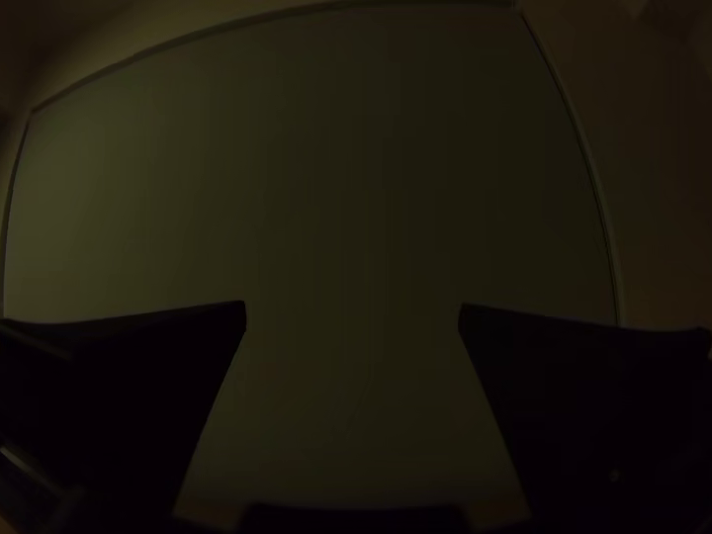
Estimate the distance between the camera and the spot at [238, 287].
=> 64.1cm
Estimate the distance between the camera and the spot at [289, 153].
=> 67.5cm
Estimate the distance between the camera and the spot at [341, 206].
=> 65.1cm
Estimate the distance between the camera and the spot at [128, 271].
=> 66.1cm
Estimate the distance between the camera and the spot at [325, 380].
=> 60.4cm
